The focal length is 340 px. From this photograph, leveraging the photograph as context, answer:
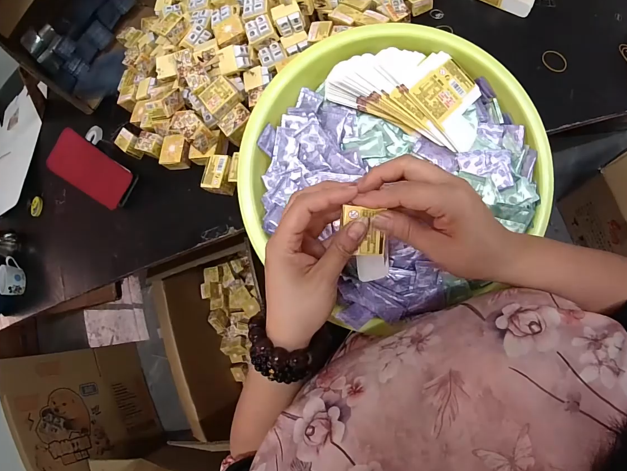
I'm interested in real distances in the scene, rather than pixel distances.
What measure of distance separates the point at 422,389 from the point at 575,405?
104 millimetres

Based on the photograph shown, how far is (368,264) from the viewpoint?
34.1 cm

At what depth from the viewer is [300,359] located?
26.7cm

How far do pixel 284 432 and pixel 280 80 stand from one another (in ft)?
1.17

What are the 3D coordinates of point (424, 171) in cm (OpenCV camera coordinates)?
(8.5, -4.9, 25.0)

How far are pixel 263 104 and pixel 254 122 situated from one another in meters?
0.02

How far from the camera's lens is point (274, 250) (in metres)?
0.26

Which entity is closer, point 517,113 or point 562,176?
point 517,113

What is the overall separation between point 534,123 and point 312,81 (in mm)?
273

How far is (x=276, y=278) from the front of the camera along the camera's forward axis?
26.4cm

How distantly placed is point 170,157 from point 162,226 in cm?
11.6

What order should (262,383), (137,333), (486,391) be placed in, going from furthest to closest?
(137,333) > (262,383) > (486,391)

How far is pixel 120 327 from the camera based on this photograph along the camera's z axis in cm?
129.6

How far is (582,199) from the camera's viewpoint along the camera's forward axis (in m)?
0.75

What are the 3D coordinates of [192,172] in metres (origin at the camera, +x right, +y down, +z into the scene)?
(-0.203, -0.101, 0.536)

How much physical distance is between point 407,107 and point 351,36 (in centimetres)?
10.7

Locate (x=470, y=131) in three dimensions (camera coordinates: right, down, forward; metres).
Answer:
(0.181, -0.123, 0.356)

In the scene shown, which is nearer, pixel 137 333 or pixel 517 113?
pixel 517 113

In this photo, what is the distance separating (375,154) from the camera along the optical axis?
38.3 centimetres

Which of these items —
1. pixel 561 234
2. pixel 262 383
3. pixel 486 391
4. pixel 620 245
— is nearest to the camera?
pixel 486 391

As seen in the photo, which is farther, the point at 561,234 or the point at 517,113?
the point at 561,234

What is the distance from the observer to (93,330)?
134.5 centimetres

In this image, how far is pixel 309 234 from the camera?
30.9 centimetres
